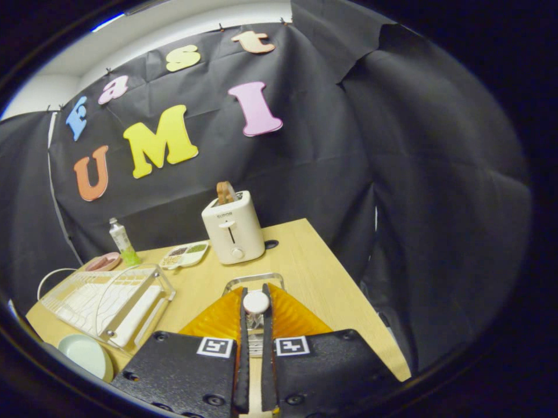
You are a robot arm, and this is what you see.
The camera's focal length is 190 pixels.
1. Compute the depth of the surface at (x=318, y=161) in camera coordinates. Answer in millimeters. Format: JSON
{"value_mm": 723}
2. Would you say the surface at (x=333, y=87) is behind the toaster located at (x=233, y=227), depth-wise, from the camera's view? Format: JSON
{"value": true}
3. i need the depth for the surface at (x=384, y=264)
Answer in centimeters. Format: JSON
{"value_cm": 76.5}
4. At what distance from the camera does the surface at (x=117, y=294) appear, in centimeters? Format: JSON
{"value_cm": 28.5}
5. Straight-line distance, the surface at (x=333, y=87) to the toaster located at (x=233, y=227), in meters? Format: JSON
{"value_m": 0.790}
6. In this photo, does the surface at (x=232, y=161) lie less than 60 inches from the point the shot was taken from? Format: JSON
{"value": true}
